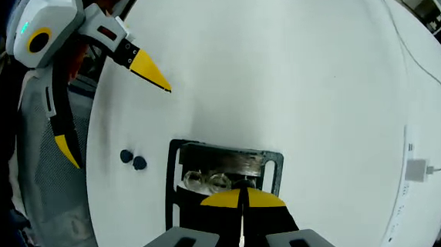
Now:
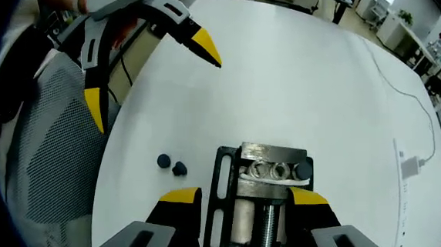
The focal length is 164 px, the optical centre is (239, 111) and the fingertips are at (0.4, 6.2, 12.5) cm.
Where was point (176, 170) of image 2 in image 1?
[136, 165]
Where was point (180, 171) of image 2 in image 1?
[140, 165]
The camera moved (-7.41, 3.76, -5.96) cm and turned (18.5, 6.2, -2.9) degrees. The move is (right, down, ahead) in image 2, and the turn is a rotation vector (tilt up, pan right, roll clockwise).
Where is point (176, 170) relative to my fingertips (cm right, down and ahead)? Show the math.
Same point in image 1: (136, 165)
Lens distortion: too large to triangulate
Depth by eye ≈ 17.9 cm
Right of the camera ≈ -7.6 cm
Down from the camera ≈ 7.3 cm
Offset = (right, down, depth) − fingertips = (-7.6, 7.3, 17.9) − (0.4, 6.2, 12.5) = (-8.0, 1.1, 5.4) cm
Would the fingertips close on that exact spot? no
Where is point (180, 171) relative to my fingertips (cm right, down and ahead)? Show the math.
Same point in image 1: (140, 165)
Lens distortion: too large to triangulate
Depth by eye ≈ 18.1 cm
Right of the camera ≈ -7.2 cm
Down from the camera ≈ 7.3 cm
Offset = (right, down, depth) − fingertips = (-7.2, 7.3, 18.1) − (0.4, 6.2, 12.5) = (-7.6, 1.1, 5.6) cm
Would the fingertips close on that exact spot? no
